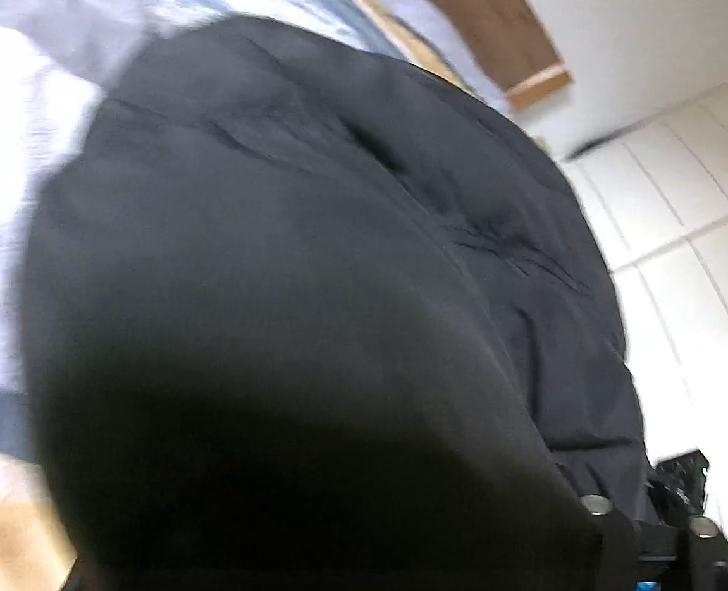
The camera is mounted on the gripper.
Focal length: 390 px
The distance from the camera to pixel (x=663, y=320) comes out to 1.20 metres.
Relative to the camera, pixel (x=692, y=340) sits at a depth of 1.08 metres.
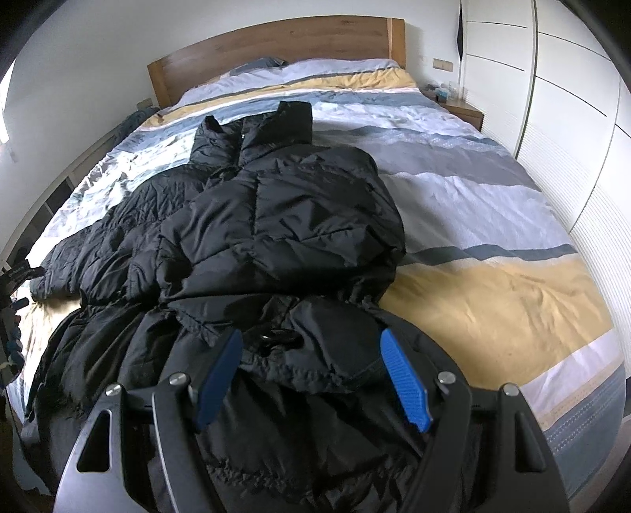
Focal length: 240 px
The distance from the camera to pixel (x=198, y=353) comes out to 0.17 metres.
Relative to the camera, pixel (x=116, y=207) sits at a depth of 0.39 metres.
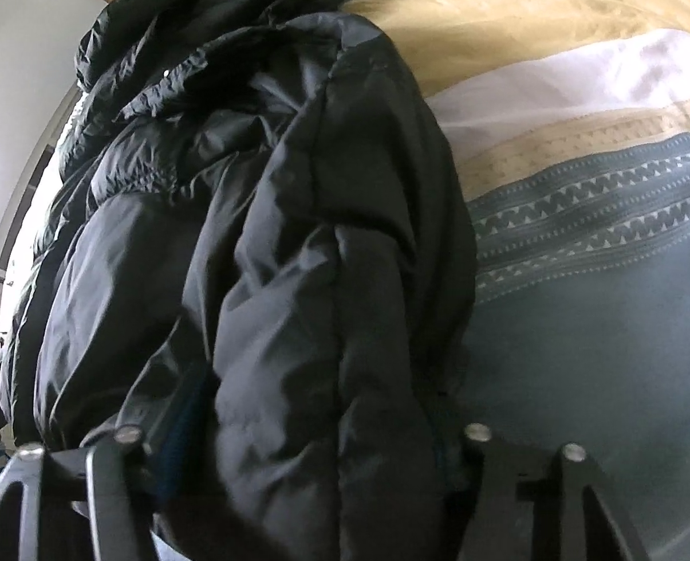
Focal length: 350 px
The distance from the camera to pixel (x=14, y=194) comes out to 1.17 metres.
Relative to the camera, pixel (x=315, y=276) sits at a depth of 0.09 metres.
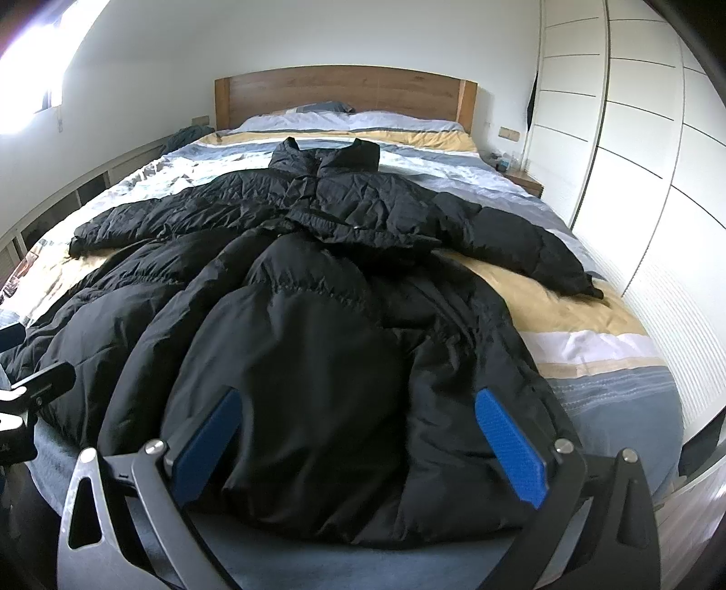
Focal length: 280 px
The distance from the camera to pixel (x=580, y=280) comes out to 0.37 metres.
Relative to the camera, pixel (x=173, y=353) sits at a depth of 0.15 metres.
